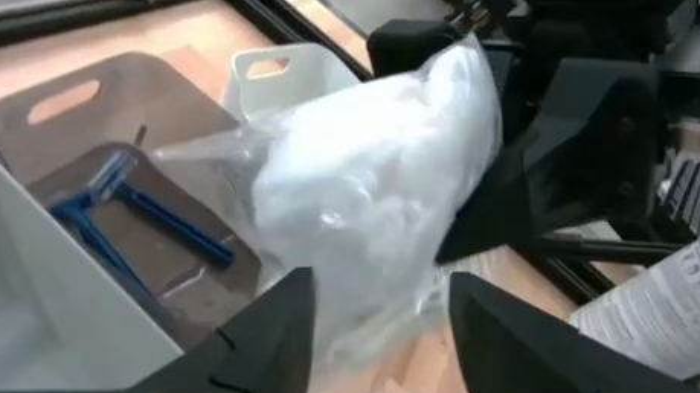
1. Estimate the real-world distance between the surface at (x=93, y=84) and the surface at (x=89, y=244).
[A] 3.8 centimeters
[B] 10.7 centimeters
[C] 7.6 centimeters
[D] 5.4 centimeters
B
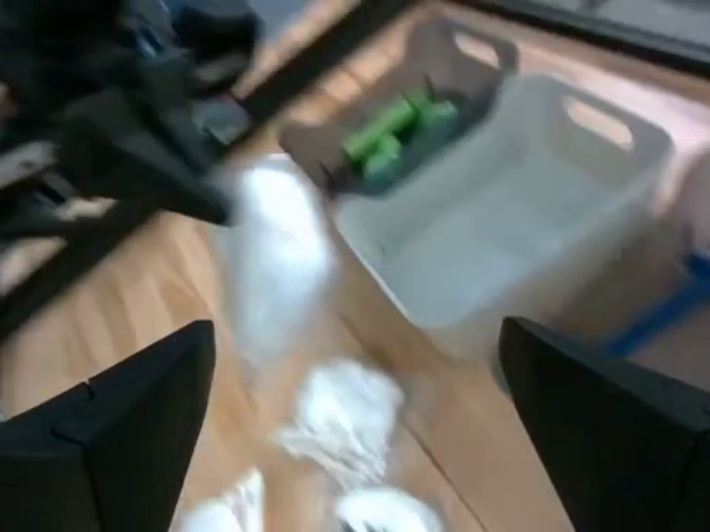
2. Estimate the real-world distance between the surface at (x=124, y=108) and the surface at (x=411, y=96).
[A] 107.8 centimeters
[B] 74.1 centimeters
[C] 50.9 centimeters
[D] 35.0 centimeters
D
